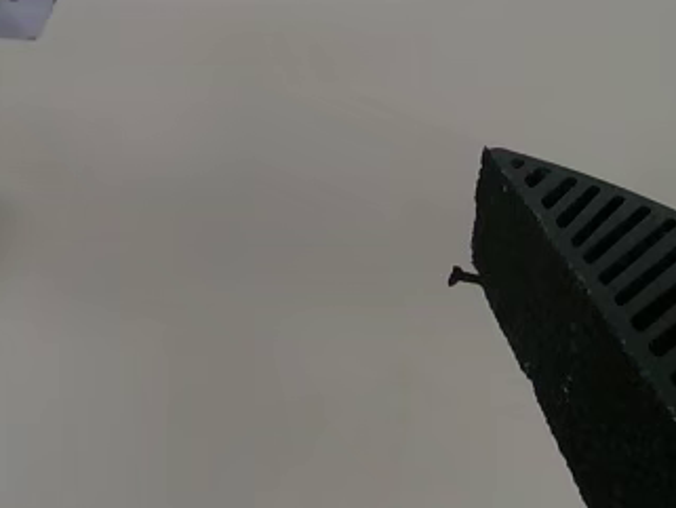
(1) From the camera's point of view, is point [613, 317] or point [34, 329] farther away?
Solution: Farther: point [34, 329]
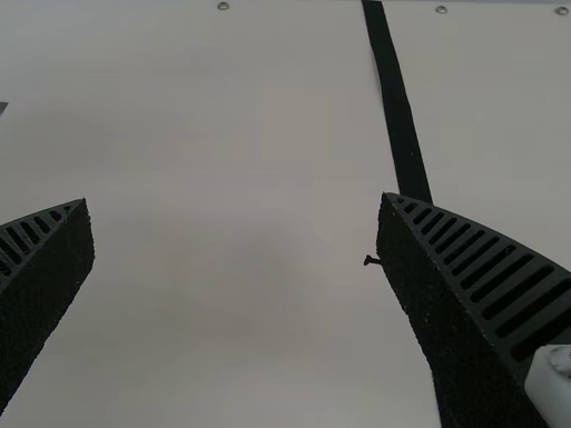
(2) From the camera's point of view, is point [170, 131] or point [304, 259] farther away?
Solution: Farther: point [170, 131]
